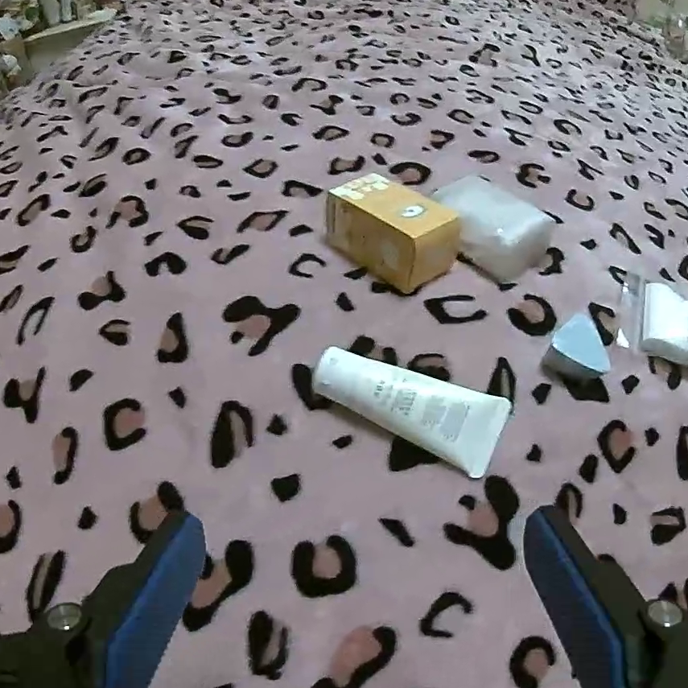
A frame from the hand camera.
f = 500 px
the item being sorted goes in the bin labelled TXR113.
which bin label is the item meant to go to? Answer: it's meant to go to the bin labelled TXR113.
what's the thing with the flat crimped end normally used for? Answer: squeezing out cream or gel
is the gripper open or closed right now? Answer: it's open.
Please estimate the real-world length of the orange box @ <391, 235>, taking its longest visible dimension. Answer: 0.098 m
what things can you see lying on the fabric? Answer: white tube, orange-yellow box, clear-wrapped white block, pale blue wedge, white item in clear plastic
